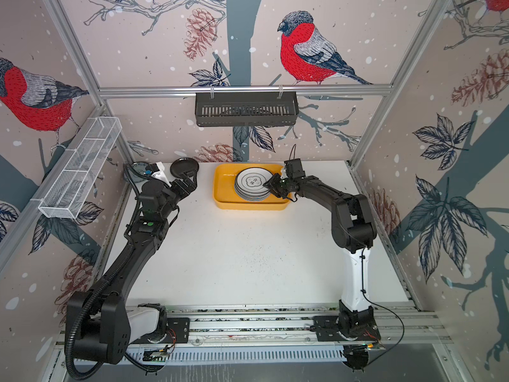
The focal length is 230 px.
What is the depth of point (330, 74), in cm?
92.3
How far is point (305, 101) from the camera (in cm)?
100.7
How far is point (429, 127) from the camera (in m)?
0.77
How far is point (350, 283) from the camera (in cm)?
62.6
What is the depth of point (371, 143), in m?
1.12
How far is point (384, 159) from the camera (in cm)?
100.5
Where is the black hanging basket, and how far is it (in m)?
(230, 109), 1.076 m
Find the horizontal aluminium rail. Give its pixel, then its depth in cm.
(196, 88), 95.6 cm
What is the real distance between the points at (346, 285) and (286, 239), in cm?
32.3
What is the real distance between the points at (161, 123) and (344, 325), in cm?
103.8
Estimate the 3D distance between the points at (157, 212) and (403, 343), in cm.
82.1
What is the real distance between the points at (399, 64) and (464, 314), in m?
0.86
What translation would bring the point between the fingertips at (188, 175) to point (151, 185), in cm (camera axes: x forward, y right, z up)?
-18.8, -6.4, -3.2
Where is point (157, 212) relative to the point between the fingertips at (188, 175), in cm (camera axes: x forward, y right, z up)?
-19.3, -4.7, -10.4
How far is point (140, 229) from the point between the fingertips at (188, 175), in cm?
27.0
